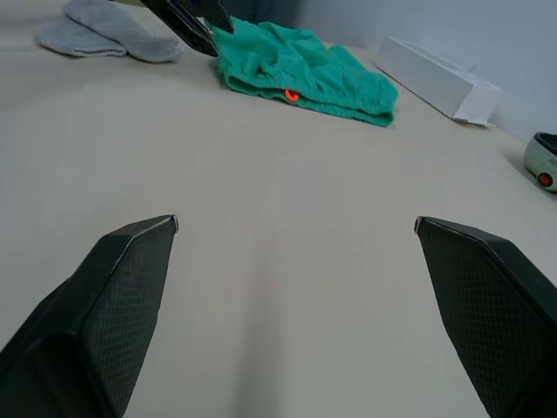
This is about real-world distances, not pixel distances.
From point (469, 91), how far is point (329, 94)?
279mm

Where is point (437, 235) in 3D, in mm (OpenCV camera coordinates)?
(42, 8, 90)

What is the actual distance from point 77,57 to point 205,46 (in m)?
0.151

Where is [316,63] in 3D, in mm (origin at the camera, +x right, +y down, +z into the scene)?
(55, -208, 498)

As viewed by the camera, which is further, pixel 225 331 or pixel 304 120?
pixel 304 120

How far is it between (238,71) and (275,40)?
4.33 inches

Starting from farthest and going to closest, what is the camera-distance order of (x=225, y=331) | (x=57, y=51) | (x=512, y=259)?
1. (x=57, y=51)
2. (x=225, y=331)
3. (x=512, y=259)

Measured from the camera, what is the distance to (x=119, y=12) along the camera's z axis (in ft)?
1.531

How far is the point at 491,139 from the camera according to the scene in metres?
0.552

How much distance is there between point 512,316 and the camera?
61 millimetres

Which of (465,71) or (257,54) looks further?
(465,71)

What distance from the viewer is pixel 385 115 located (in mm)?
484

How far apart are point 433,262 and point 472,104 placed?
60.8 cm

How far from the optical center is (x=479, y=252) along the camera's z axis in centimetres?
7.1

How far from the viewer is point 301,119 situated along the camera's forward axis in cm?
41.1

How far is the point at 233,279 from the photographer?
190mm

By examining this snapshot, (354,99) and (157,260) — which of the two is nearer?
(157,260)

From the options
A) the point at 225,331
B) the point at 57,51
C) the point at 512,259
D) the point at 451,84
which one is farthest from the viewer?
the point at 451,84

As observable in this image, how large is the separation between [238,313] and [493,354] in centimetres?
12.6

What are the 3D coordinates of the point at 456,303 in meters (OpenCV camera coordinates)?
(0.041, 0.023, 0.079)

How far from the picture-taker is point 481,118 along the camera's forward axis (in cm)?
62.0

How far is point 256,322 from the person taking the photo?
0.171 m
